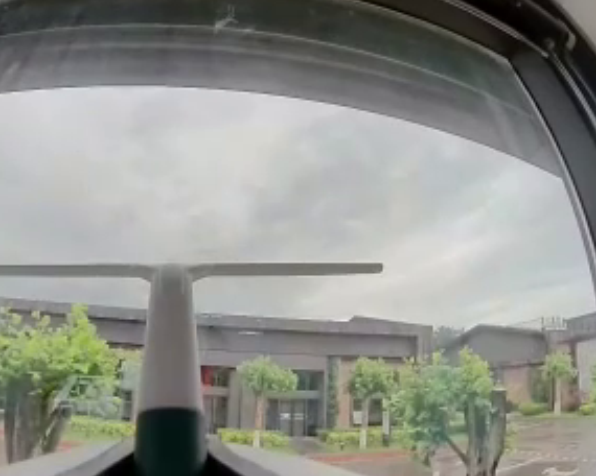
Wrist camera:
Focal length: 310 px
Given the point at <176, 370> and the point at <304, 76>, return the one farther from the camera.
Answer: Probably the point at <304, 76>.
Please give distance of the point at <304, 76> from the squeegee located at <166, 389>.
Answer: Approximately 13.9 in.
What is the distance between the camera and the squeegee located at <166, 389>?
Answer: Looks like 2.9 in.
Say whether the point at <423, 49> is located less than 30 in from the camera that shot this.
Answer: Yes
